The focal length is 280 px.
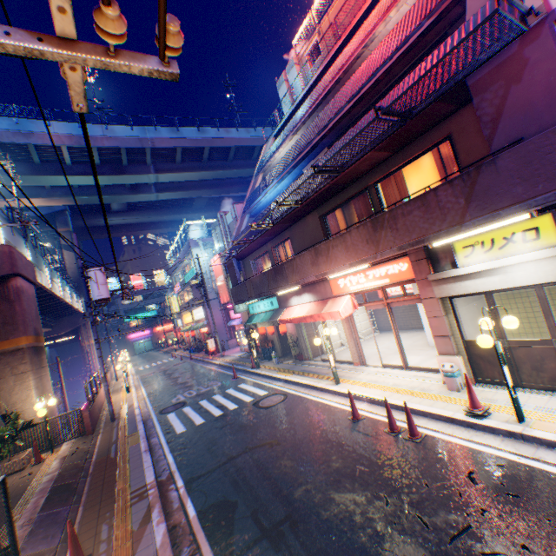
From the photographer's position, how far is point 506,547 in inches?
145

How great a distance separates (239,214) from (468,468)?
844 inches

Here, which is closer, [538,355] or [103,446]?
[538,355]

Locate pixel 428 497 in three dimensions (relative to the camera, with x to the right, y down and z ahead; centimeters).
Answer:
(260, 379, 480)

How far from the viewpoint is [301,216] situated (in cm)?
1327

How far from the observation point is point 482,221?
6062 millimetres

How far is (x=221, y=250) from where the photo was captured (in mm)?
26750

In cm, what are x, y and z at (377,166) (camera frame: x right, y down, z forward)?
(338, -379, 944)

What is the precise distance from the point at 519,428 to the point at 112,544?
8357 mm

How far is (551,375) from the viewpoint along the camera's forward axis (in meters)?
6.43

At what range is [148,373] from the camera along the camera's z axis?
30094 mm

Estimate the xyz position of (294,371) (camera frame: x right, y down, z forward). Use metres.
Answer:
(0.83, 4.80, 14.29)

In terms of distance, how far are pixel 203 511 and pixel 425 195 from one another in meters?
8.91

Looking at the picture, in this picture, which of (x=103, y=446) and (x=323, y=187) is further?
(x=103, y=446)

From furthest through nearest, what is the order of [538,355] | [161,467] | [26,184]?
[26,184] > [161,467] > [538,355]

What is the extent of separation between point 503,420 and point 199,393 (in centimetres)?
1409

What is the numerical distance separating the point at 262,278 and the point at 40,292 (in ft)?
68.1

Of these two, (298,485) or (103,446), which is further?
(103,446)

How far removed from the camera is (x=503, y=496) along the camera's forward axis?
175 inches

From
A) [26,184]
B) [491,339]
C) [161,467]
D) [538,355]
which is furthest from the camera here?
[26,184]

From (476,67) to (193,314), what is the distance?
36.3m

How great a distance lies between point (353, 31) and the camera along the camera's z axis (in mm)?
14891

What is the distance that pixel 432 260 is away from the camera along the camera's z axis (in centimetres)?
825
